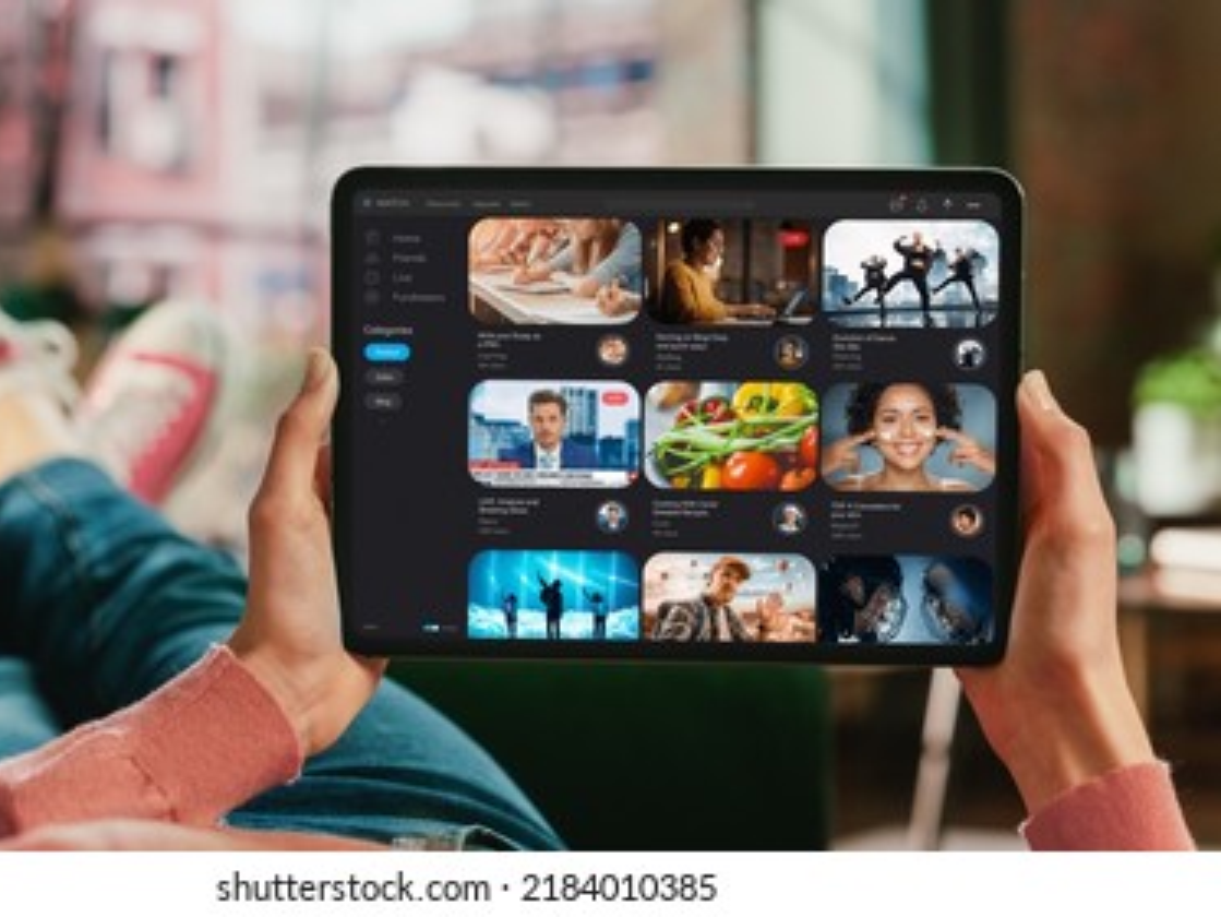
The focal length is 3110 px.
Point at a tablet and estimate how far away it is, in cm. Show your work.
Pixel: (679, 411)
Opposite edges: (338, 411), (1013, 417)
Span in pixels = sqrt((1013 - 338)^2 + (417 - 411)^2) = 675 px
Real span: about 28.6 cm
Depth = focal length * real span / span in pixels = 3110 * 28.6 / 675 = 131.8 cm
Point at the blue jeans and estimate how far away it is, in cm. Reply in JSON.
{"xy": [112, 643], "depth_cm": 175.9}
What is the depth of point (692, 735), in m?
2.060
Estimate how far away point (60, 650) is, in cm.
186.0
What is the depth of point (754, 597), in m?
1.318
